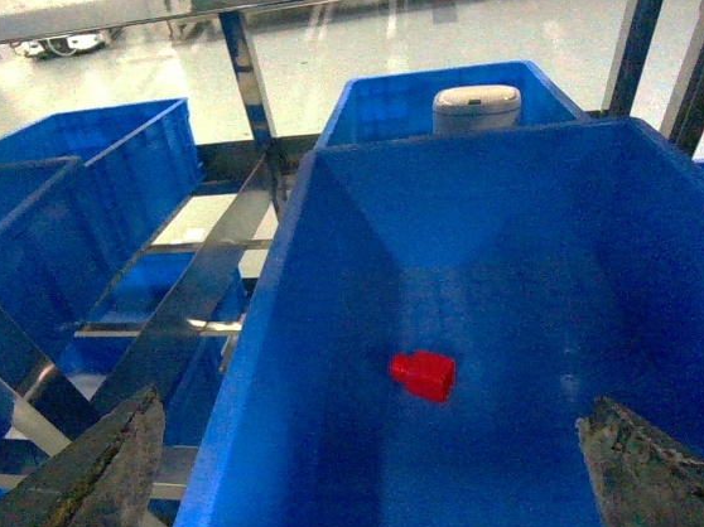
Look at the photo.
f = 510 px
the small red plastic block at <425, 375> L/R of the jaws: right
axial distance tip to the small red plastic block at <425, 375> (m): 0.287
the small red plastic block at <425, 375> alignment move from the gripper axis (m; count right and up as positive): [0.078, -0.228]
